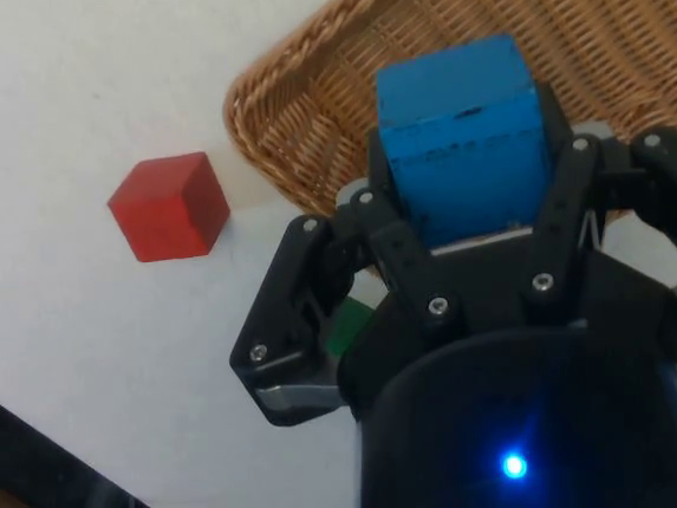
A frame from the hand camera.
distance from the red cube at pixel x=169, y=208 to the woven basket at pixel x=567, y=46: 0.249 m
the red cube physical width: 0.074 m
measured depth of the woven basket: 0.390 m
